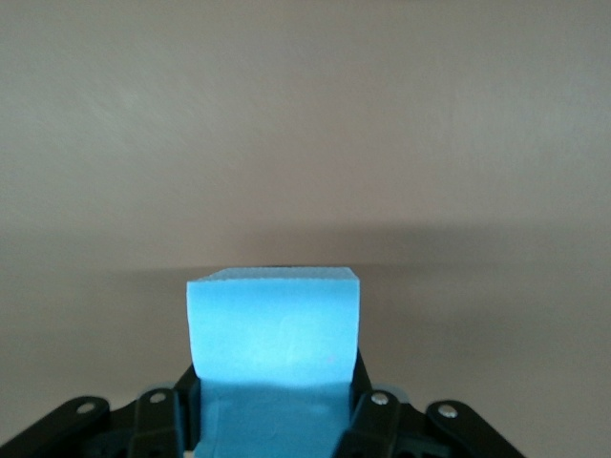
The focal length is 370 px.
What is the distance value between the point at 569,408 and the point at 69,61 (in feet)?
1.224

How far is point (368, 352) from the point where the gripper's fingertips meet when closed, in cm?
8.5

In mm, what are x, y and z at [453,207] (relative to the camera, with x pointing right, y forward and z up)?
(88, 222, 14)

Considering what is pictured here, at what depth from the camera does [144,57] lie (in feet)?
0.657

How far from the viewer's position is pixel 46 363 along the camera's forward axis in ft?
0.722

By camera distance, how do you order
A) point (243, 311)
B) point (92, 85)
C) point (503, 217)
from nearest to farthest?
1. point (243, 311)
2. point (92, 85)
3. point (503, 217)

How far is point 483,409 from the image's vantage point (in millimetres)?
241

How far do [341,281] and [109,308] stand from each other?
0.161 meters

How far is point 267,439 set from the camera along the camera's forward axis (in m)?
0.127

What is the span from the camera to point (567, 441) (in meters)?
0.248

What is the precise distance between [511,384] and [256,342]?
0.198 metres

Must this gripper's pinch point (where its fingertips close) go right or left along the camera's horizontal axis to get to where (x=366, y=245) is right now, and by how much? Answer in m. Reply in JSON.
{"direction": "right", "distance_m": 0.046}

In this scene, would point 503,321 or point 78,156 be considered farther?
point 503,321

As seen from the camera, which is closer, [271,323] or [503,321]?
[271,323]

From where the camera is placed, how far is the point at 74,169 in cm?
20.6

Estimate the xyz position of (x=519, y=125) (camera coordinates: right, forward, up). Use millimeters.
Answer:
(126, 217, 62)

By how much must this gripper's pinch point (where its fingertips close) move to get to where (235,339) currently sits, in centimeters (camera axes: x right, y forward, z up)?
(-1.4, -3.6, 2.2)

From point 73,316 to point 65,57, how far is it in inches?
5.75

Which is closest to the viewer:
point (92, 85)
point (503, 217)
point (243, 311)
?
point (243, 311)

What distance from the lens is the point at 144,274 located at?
0.216 metres

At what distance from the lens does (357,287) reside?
0.127m

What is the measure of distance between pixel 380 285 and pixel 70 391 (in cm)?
20.0

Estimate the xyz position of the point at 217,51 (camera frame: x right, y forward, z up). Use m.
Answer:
(-0.050, 0.202, 0.099)

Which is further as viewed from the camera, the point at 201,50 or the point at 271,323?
the point at 201,50

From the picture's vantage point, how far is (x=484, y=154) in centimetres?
21.8

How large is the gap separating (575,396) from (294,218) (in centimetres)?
22.2

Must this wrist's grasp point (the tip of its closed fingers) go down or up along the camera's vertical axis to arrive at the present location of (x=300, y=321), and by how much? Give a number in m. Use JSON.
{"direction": "up", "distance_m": 0.029}
